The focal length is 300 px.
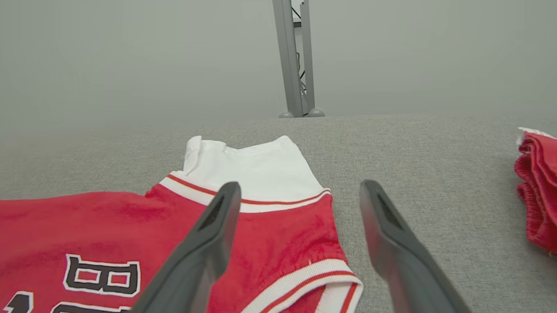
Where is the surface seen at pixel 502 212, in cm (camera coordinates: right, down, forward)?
(17.7, 4.5, 21.8)

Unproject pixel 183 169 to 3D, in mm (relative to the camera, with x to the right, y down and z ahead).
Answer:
(-94, 12, 293)

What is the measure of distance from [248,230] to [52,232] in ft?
0.562

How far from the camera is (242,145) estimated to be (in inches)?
13.87

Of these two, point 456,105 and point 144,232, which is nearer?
point 144,232

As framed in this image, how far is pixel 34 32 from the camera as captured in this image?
710 millimetres

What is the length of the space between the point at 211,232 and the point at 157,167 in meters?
0.272

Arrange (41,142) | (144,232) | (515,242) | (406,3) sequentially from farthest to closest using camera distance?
(406,3) → (41,142) → (144,232) → (515,242)

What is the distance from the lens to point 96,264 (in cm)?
21.9

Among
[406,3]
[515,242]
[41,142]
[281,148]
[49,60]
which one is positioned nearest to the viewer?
[515,242]

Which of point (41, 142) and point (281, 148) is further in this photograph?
point (41, 142)

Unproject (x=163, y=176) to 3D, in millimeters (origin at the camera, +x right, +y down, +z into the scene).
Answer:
(-120, 20, 311)

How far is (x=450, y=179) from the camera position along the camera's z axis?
0.256 meters

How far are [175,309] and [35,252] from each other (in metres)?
0.244

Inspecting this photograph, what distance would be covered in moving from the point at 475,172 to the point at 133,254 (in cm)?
30.0

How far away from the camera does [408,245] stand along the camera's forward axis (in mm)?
76

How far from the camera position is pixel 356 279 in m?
0.180

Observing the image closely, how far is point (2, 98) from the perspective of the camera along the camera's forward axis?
829 mm

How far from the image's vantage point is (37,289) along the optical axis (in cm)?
20.8

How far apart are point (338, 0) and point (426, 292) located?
0.629 metres

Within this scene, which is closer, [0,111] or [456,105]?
[456,105]

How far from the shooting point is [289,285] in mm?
180

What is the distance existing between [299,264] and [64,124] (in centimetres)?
90.7
